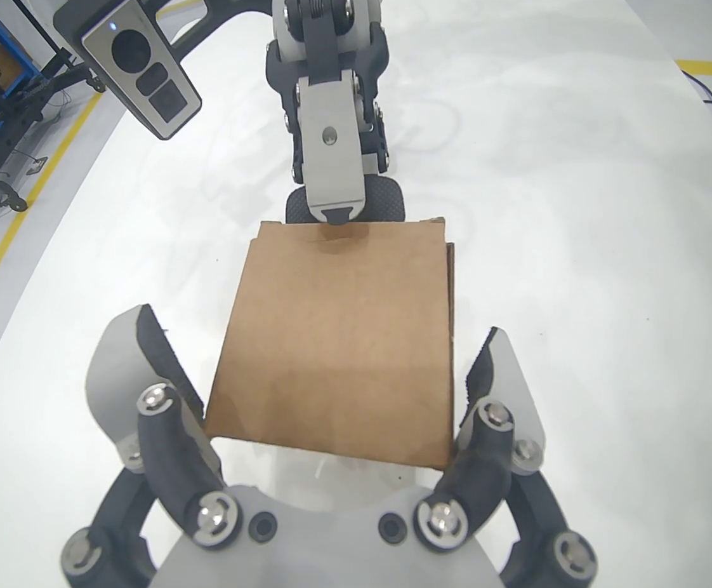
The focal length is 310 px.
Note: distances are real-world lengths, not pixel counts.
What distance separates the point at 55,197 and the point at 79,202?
1656 mm

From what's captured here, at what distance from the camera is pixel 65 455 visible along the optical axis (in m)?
0.168

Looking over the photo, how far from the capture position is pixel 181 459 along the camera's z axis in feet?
0.204

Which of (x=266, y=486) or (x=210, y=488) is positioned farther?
(x=266, y=486)

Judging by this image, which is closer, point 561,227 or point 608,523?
point 608,523

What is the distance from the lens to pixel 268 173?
0.872ft

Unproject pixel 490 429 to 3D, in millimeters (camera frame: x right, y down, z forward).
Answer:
(35, 35, 79)

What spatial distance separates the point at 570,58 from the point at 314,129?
338 mm

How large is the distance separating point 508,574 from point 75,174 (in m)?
2.096

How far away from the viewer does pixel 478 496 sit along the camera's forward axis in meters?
0.063

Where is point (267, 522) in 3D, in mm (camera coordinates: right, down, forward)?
(-18, 47, 57)

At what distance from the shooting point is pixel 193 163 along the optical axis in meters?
0.285

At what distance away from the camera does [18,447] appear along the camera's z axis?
17.2 cm

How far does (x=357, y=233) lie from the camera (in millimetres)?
124

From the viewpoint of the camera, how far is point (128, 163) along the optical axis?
299 mm

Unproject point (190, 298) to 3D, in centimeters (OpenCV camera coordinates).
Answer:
(-12.2, 0.3, 21.4)

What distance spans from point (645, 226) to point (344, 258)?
220mm

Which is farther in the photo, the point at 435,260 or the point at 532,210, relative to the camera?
the point at 532,210

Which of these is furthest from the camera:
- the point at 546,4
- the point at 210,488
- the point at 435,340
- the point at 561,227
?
the point at 546,4

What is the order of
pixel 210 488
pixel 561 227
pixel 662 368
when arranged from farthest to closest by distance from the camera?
pixel 561 227 > pixel 662 368 > pixel 210 488

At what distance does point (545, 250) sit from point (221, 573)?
0.231 metres

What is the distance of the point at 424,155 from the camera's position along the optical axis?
0.257m

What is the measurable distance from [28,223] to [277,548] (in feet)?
6.758
